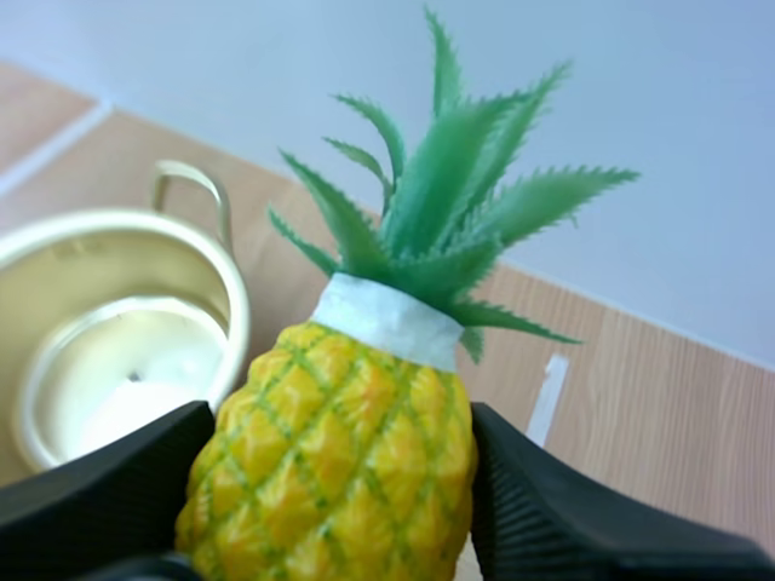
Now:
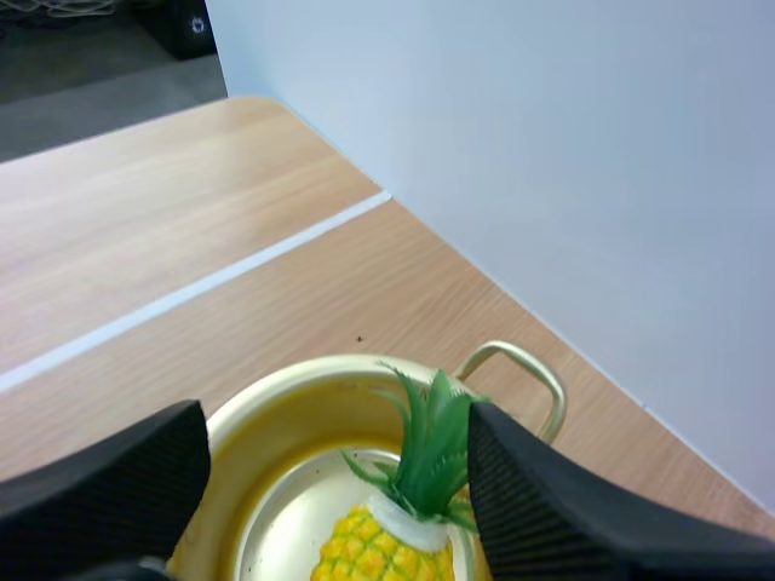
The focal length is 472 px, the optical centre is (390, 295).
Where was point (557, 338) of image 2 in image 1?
[284, 175]
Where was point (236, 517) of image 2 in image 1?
[11, 386]
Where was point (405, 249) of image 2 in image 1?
[137, 148]
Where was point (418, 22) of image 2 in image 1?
out of view
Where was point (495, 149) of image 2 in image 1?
[148, 21]
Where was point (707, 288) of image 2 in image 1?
[324, 78]
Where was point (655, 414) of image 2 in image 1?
[367, 204]
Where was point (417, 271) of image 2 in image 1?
[151, 162]
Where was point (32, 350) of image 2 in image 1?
out of view
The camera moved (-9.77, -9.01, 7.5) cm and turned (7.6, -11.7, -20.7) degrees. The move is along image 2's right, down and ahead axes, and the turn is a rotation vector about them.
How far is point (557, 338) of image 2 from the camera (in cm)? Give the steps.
In image 1: (284, 175)
Lens distortion: small
With the camera's turn undone = (284, 175) rotated by (-7.6, 11.7, 20.7) degrees = (418, 229)
Disparity in x = 418 - 557 = -139 px
Pixels from centre = 418 - 390 = 28 px
Depth = (focal length * move right - pixels from centre * move ahead) / disparity = (472 * (-9.77) - 28 * 7.5) / (-139) = (-4611.44 - 210) / (-139) = -4821.44 / (-139) = 34.7 cm
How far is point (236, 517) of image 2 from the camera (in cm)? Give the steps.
In image 1: (11, 386)
Lens distortion: small
With the camera's turn undone = (11, 386) rotated by (-7.6, 11.7, 20.7) degrees = (127, 326)
Disparity in y = 326 - 517 = -191 px
Pixels from centre = 326 - 295 = 31 px
Depth = (focal length * move down - pixels from centre * move ahead) / disparity = (472 * (-9.01) - 31 * 7.5) / (-191) = (-4252.72 - 232.5) / (-191) = -4485.22 / (-191) = 23.5 cm
